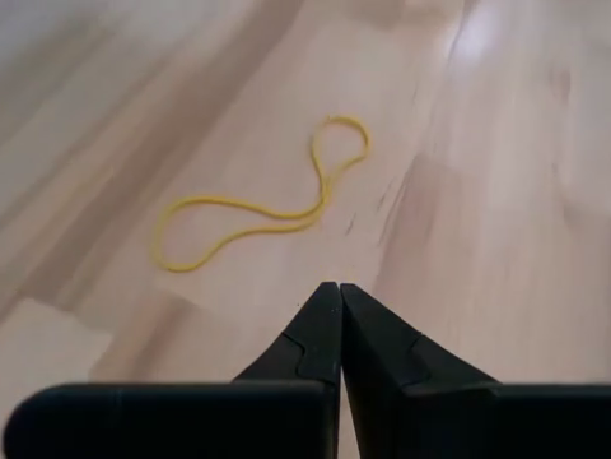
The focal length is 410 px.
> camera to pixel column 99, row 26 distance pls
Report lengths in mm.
254
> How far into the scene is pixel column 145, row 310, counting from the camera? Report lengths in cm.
17.5
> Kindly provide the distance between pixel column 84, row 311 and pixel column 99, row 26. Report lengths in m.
0.184
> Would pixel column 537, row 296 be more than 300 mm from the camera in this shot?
no
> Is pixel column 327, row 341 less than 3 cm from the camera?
no
